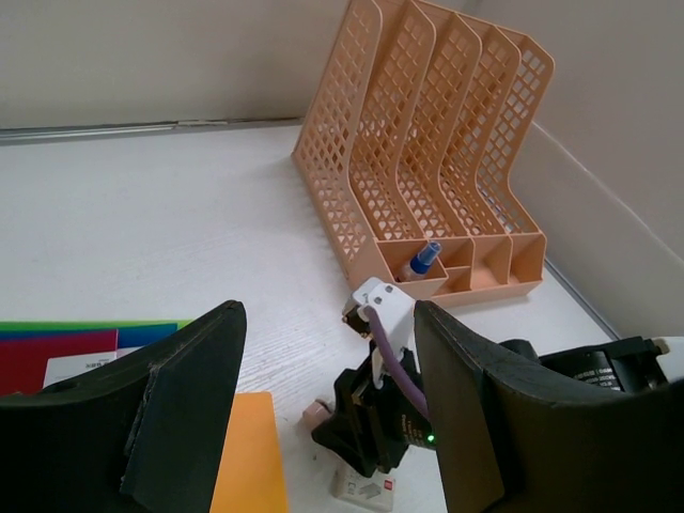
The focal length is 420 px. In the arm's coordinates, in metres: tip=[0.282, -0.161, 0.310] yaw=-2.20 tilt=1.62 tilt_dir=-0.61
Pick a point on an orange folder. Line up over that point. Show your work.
Orange folder: at (250, 481)
Where the gripper would land: (216, 499)
Error right in the picture ≈ 0.021 m
Error up in the picture ≈ 0.008 m
Picture right, in the arm's axes = (cos(yaw), sin(yaw)) = (cos(-2.20), sin(-2.20)) = (-0.589, -0.808)
Picture up, in the arm's axes = (-sin(yaw), cos(yaw)) = (0.808, -0.589)
Move = error right × picture right + error up × picture up = 0.021 × (-0.589, -0.808) + 0.008 × (0.808, -0.589) = (-0.006, -0.022) m
Goal = tip + move = (0.282, -0.161) + (-0.006, -0.022) = (0.276, -0.183) m
Distance to move = √((-0.006)² + (-0.022)²) = 0.023 m
Lined up to begin with (within 0.02 m)? 0.023 ≥ 0.02, so no
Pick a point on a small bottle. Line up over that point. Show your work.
Small bottle: at (417, 267)
Where the gripper would land: (216, 499)
Error right in the picture ≈ 0.172 m
Error up in the picture ≈ 0.236 m
Picture right, in the arm's axes = (cos(yaw), sin(yaw)) = (cos(-2.20), sin(-2.20)) = (-0.589, -0.808)
Picture up, in the arm's axes = (-sin(yaw), cos(yaw)) = (0.808, -0.589)
Move = error right × picture right + error up × picture up = 0.172 × (-0.589, -0.808) + 0.236 × (0.808, -0.589) = (0.089, -0.278) m
Goal = tip + move = (0.282, -0.161) + (0.089, -0.278) = (0.371, -0.439) m
Distance to move = √(0.089² + (-0.278)²) = 0.292 m
Lined up to begin with (within 0.02 m)? 0.292 ≥ 0.02, so no
